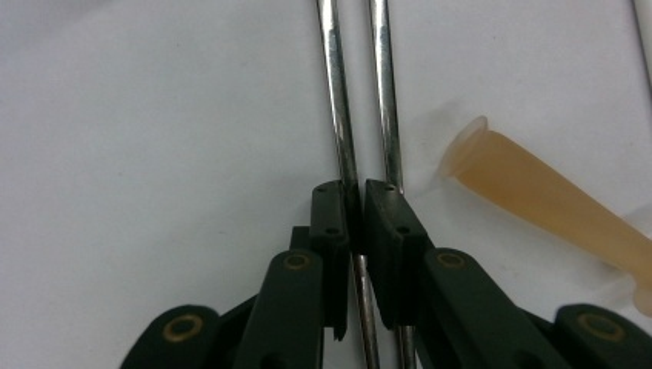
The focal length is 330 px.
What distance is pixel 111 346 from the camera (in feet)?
0.385

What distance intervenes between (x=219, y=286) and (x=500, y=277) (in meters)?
0.097

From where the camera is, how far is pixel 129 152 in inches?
4.39

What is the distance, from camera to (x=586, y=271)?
0.371 ft

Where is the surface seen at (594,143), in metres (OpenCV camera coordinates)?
(0.089, -0.014, 0.109)

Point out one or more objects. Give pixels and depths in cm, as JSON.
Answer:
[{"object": "amber handle", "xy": [538, 200], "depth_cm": 10.4}]

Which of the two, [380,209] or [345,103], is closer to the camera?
[380,209]

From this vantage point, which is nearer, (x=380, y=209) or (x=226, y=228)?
(x=380, y=209)

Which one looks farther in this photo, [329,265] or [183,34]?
[183,34]

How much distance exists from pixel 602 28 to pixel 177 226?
0.153 m

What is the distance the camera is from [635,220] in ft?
0.365

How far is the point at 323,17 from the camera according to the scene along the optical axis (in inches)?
4.22

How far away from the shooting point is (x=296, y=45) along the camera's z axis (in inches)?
4.25

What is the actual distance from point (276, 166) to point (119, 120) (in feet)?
0.179

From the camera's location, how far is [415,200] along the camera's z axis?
0.112 metres

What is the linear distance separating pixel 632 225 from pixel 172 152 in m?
0.156

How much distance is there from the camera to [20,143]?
11.2 cm

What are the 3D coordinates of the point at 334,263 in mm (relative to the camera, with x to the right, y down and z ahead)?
(2, 17, 72)
